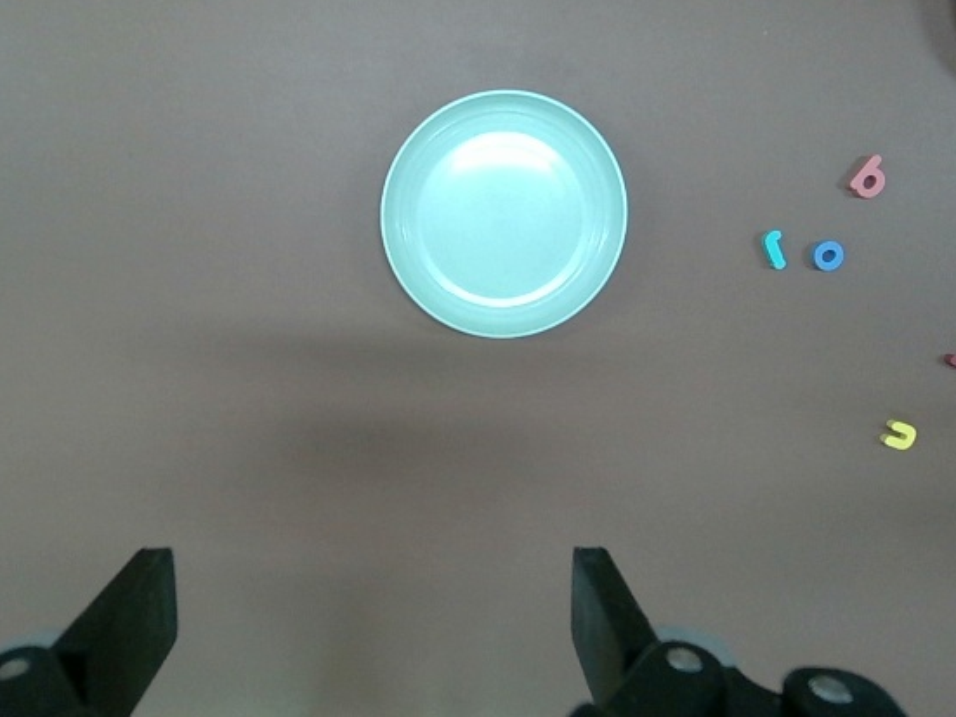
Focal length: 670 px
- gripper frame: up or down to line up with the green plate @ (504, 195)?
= Up.
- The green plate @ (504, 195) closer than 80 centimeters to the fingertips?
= Yep.
